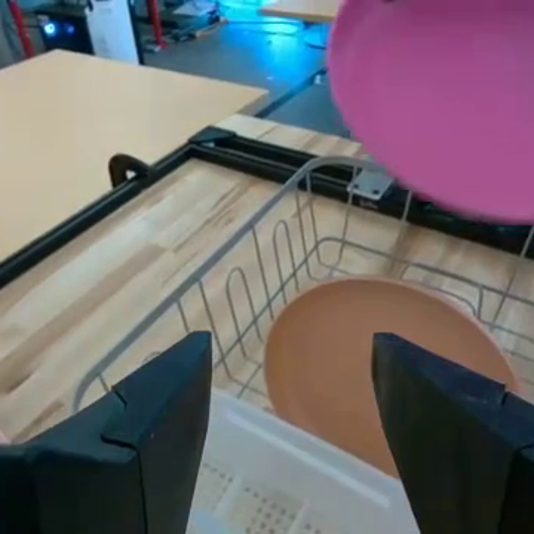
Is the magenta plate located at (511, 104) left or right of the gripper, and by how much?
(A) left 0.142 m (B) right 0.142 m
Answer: B
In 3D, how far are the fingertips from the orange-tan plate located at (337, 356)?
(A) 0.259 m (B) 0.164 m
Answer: A
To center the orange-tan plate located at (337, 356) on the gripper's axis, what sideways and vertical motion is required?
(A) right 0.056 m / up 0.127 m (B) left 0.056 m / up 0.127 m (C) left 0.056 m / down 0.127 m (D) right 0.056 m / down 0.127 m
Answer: D
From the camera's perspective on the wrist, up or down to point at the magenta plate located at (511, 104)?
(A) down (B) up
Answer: B
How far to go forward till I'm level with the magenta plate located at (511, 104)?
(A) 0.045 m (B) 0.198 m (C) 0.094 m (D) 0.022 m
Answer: B
